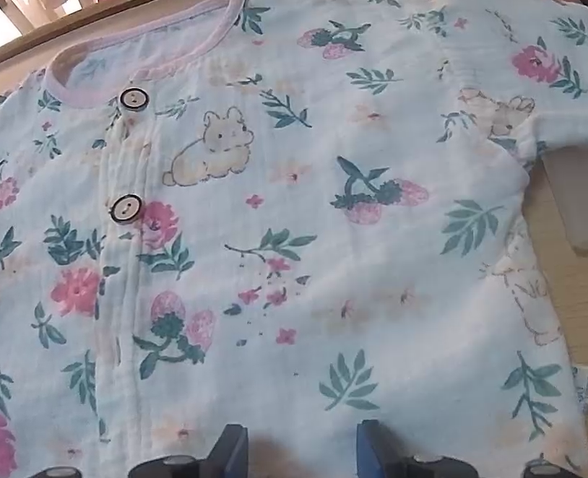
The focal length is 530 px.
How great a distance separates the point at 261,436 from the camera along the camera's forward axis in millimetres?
166

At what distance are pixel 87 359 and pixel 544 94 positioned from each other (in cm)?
21.9

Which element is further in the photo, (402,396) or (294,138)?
(294,138)

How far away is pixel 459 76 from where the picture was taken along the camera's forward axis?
0.722 feet

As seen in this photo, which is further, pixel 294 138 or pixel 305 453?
pixel 294 138

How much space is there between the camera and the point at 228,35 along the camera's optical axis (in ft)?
0.946

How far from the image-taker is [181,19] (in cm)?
31.4

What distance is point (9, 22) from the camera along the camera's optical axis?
1501mm

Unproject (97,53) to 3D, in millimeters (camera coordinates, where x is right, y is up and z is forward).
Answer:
(-126, 124, 320)

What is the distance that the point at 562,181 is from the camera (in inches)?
7.79

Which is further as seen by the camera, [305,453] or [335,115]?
[335,115]

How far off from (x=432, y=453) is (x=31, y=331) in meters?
0.169

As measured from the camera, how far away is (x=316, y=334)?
0.181m

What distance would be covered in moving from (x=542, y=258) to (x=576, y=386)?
5.0cm

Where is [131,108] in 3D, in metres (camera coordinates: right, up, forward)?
(-0.085, 0.070, 0.269)

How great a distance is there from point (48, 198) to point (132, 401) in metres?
0.125

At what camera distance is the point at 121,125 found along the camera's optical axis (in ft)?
0.868

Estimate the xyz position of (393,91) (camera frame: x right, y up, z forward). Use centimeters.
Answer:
(4.3, 6.6, 23.0)

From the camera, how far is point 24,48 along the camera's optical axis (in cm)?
36.4

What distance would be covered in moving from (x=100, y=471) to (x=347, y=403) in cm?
9.2

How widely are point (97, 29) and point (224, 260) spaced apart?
0.794 feet
